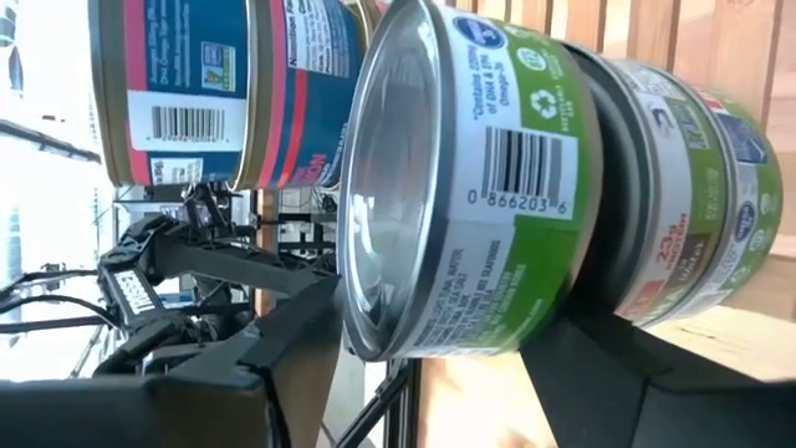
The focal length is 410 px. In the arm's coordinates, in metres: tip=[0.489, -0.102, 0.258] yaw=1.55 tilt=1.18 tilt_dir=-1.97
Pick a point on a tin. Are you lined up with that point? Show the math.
Tin: at (470, 182)
Where the gripper would land, going straight down: (432, 293)
Error right in the picture: about 0.038 m
Error up in the picture: about 0.026 m
Picture right, in the arm's axes = (cos(yaw), sin(yaw)) = (cos(1.55), sin(1.55)) = (0.021, 1.000)
Picture up, in the arm's axes = (-sin(yaw), cos(yaw)) = (-1.000, 0.021)
Move = error right * picture right + error up * picture up = 0.038 * (0.021, 1.000) + 0.026 * (-1.000, 0.021) = (-0.025, 0.039) m
Target = tip + move = (0.489, -0.102) + (-0.025, 0.039) = (0.464, -0.063) m
Length of the move = sqrt((-0.025)^2 + 0.039^2) = 0.046 m
Lined up (within 0.02 m)? 0.046 >= 0.02, so no
